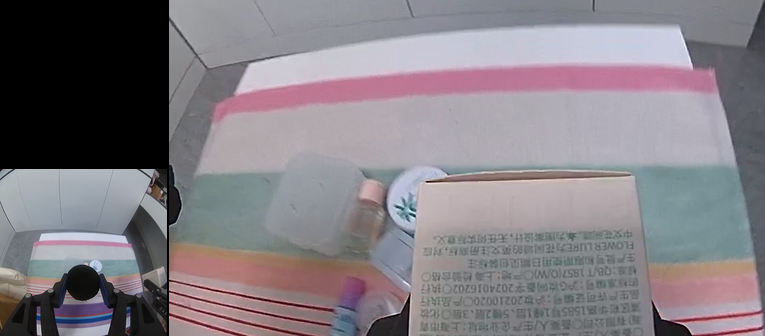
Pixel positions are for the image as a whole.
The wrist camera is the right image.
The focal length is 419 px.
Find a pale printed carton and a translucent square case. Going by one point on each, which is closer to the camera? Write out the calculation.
Pale printed carton: pixel (530, 268), depth: about 8.4 cm
Translucent square case: pixel (314, 211), depth: about 31.6 cm
Comparison: 8.4 < 31.6
Closer to the camera: pale printed carton
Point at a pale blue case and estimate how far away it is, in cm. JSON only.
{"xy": [395, 255], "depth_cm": 30.7}
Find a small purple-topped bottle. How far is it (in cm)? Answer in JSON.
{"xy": [348, 308], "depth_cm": 28.6}
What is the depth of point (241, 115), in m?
0.414
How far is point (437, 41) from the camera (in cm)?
43.4
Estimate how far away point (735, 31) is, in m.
0.967
